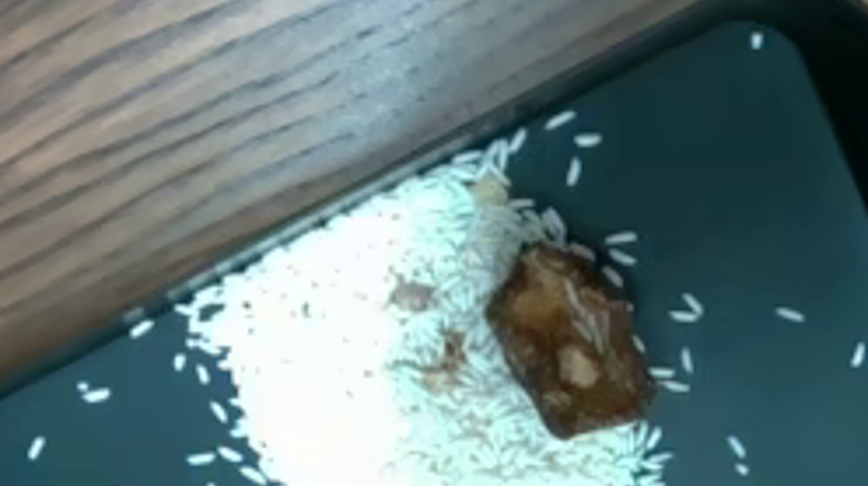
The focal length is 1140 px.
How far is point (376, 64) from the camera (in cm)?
25.2
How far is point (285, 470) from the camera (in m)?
0.28
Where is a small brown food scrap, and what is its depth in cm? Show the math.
Position in the image: (561, 316)
Edge pixels: (529, 246), (610, 425)
Apparent span = √((610 - 529)² + (425 - 246)²) = 196 px
True span ≈ 4.3 cm
Distance from the camera = focal length · true span / apparent span = 1140 · 4.3 / 196 = 25.0 cm
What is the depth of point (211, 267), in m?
0.27
